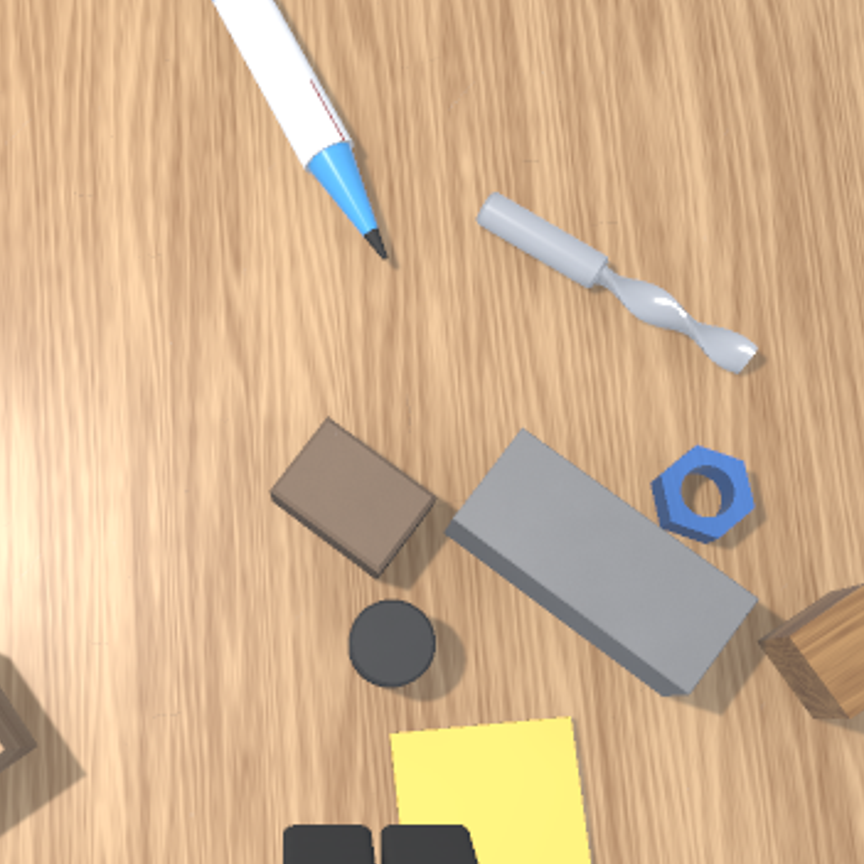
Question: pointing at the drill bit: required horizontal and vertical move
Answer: The offset is 9.2 cm to the right and 3.8 cm up.

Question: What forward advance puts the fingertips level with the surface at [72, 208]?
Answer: 31.8 cm from the fingertips.

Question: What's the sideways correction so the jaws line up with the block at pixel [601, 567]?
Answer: Maybe 8.4 cm to the right.

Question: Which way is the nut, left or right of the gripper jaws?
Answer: Confirmed: right.

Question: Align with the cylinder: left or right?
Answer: Right, judging by the image.

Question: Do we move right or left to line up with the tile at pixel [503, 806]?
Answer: It's right for the tile at pixel [503, 806].

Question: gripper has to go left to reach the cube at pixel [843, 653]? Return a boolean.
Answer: False

